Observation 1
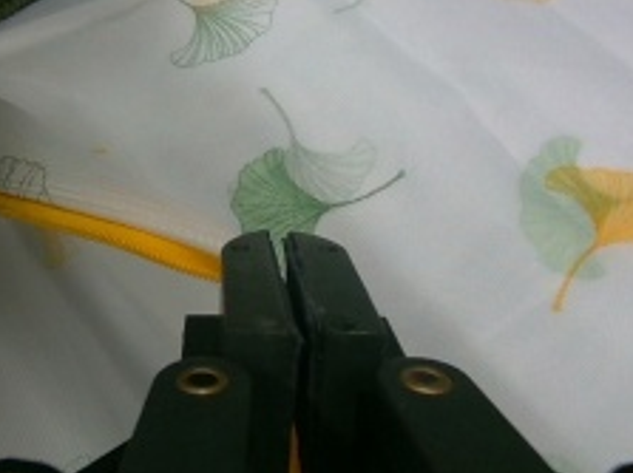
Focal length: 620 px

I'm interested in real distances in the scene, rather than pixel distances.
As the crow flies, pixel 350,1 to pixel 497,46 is 63 mm.
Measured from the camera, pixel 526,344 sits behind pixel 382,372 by 130 mm.
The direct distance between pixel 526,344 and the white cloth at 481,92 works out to 98 mm.
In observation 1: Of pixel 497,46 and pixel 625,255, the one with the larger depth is pixel 497,46.
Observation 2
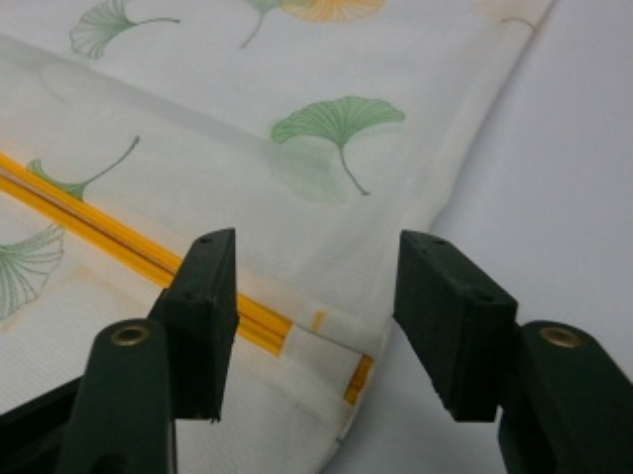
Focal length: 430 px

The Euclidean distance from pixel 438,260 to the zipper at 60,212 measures 155 mm.
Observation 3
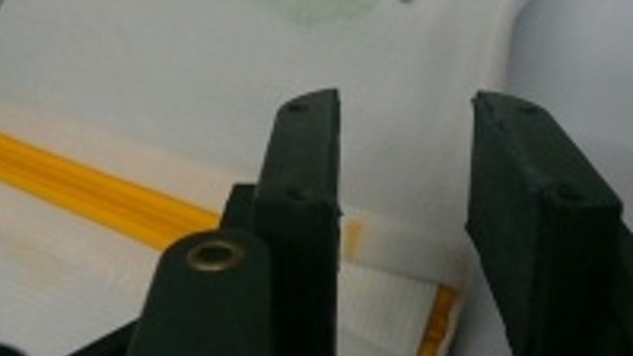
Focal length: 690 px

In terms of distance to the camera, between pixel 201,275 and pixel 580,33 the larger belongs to pixel 580,33.
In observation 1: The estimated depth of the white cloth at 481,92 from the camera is 246 mm.
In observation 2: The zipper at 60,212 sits 170 mm from the camera.
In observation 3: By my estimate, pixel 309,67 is 153 mm from the camera.
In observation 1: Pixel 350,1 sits 266 mm from the camera.
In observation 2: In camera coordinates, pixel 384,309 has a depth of 148 mm.
